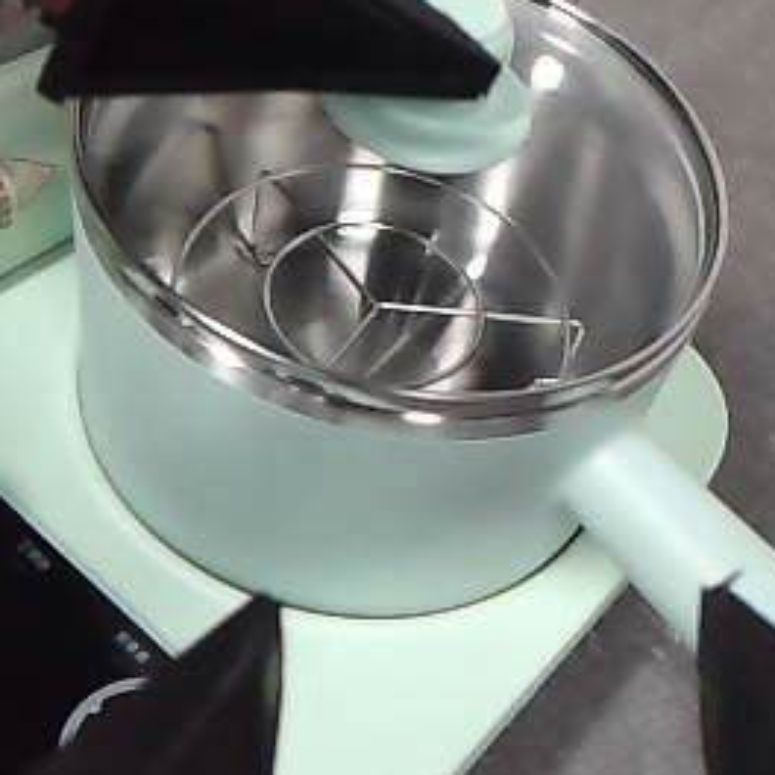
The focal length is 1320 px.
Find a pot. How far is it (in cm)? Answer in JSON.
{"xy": [383, 324], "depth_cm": 35.8}
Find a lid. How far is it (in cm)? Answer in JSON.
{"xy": [350, 277], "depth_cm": 36.3}
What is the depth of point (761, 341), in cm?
50.7
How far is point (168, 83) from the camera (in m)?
0.255
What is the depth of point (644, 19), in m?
0.634
